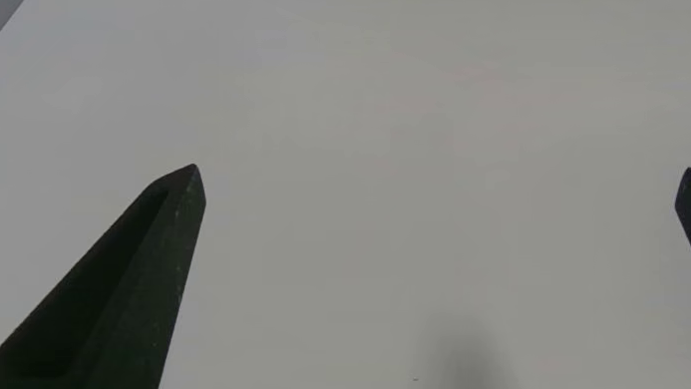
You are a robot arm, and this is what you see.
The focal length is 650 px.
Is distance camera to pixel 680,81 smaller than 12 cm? Nope.
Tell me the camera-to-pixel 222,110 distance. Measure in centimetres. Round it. 31
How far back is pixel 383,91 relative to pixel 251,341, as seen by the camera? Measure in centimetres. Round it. 9
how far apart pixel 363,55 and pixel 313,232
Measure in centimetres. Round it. 12
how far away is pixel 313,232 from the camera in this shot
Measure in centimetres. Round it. 24
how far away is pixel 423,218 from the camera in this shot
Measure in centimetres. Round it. 24
